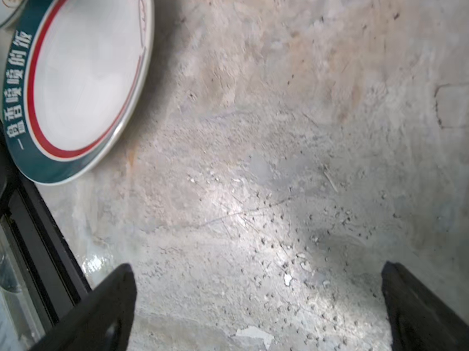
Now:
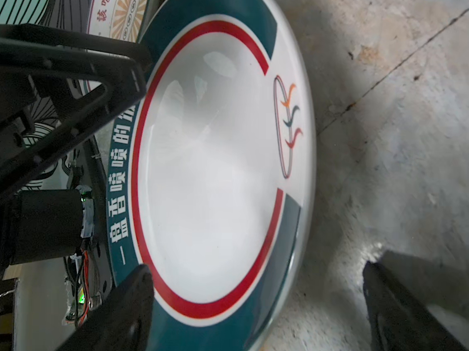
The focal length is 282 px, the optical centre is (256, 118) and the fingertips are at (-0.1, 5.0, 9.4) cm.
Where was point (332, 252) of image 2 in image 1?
[171, 93]
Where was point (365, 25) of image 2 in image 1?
out of view
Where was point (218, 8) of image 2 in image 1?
out of view
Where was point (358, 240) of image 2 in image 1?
[183, 83]
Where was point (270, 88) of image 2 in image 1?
[137, 4]
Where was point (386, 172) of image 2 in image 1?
[196, 48]
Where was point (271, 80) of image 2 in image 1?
out of view
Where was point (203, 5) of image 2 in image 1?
out of view
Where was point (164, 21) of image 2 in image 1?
out of view
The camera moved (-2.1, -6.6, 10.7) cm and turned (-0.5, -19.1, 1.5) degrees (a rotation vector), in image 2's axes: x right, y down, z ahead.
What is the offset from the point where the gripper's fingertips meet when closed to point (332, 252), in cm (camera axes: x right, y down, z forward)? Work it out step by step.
Match in image 1: (171, 93)
Lens distortion: small, but non-square pixels can throw off triangulation
Depth by eye ≈ 10.9 cm
Right of the camera ≈ 2.9 cm
Down from the camera ≈ 4.8 cm
From the fingertips = (right, down, depth) - fingertips = (2.9, 4.8, 10.9) - (-0.1, 5.0, 9.4) = (3.0, -0.2, 1.5) cm
Between the fingers? maybe
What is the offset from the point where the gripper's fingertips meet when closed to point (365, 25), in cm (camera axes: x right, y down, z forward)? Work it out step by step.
Match in image 1: out of view, so can't triangulate
Depth by eye ≈ 11.1 cm
Right of the camera ≈ 4.3 cm
Down from the camera ≈ -3.5 cm
From the fingertips = (right, down, depth) - fingertips = (4.3, -3.5, 11.1) - (-0.1, 5.0, 9.4) = (4.4, -8.5, 1.7) cm
Between the fingers? no
